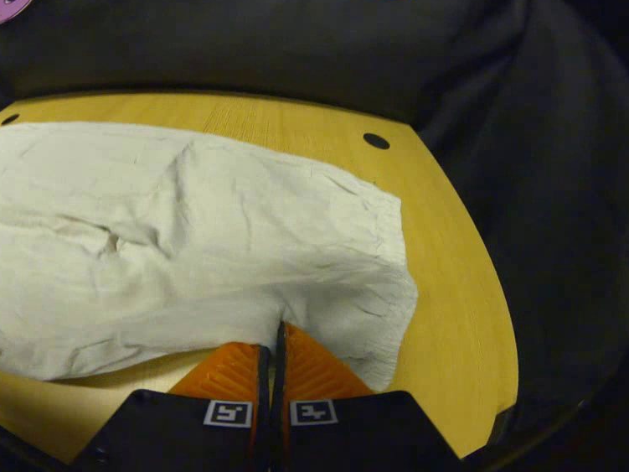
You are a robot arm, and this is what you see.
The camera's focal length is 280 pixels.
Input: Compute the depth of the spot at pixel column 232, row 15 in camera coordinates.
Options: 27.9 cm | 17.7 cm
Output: 27.9 cm
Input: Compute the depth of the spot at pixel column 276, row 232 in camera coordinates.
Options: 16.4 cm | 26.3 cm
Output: 26.3 cm
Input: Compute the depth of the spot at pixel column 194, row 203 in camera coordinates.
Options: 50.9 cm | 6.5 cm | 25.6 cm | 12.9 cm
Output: 25.6 cm
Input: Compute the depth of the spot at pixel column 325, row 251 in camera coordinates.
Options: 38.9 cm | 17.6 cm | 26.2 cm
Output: 26.2 cm
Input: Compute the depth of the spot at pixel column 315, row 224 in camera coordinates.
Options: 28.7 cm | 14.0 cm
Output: 28.7 cm
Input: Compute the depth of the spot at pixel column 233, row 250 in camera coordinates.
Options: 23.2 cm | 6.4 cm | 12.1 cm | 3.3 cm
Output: 23.2 cm
